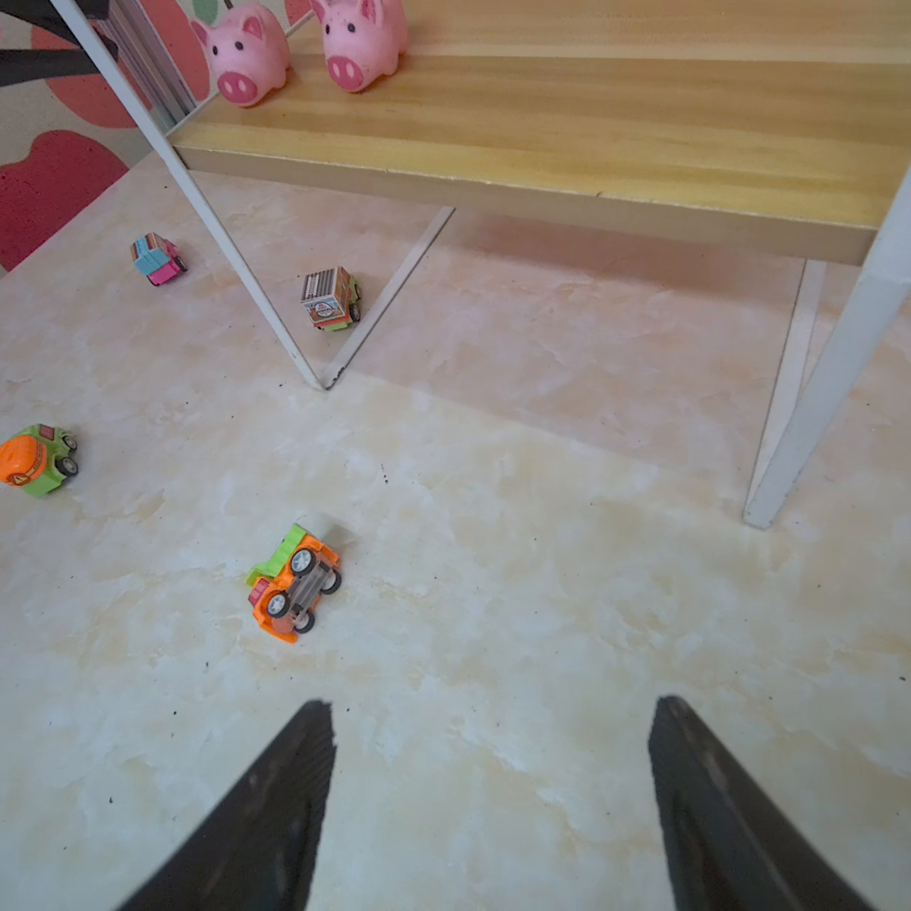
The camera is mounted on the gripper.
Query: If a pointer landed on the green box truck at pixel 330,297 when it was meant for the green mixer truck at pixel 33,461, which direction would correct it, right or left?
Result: Left.
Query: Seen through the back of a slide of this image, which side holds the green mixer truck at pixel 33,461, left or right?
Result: Right.
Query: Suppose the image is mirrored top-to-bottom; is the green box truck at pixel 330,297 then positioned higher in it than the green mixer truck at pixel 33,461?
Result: No.
